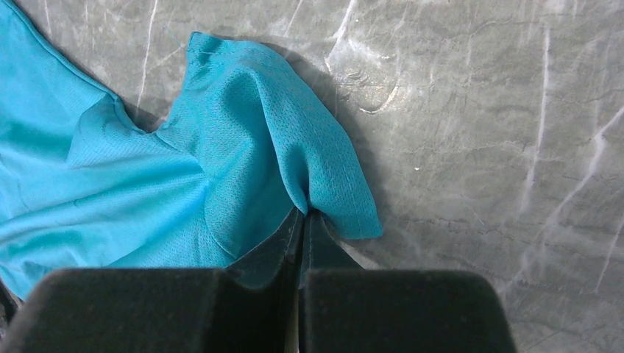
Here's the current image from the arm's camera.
Prompt: checking depth order, pixel (469,40) or pixel (176,255) nearer the camera?
Response: pixel (469,40)

Prompt: Identify whichever of pixel (45,176) and pixel (160,144) lies farther from the camera.
Response: pixel (45,176)

Prompt: What's the straight distance from pixel (285,132) over to pixel (461,65)? Measure in mm.
Response: around 67 millimeters

Prompt: Estimate depth: pixel (78,205). Measure in mm.
Response: around 245 millimeters

Prompt: distance from camera to pixel (461,65)? Measure in mm.
Response: around 108 millimeters

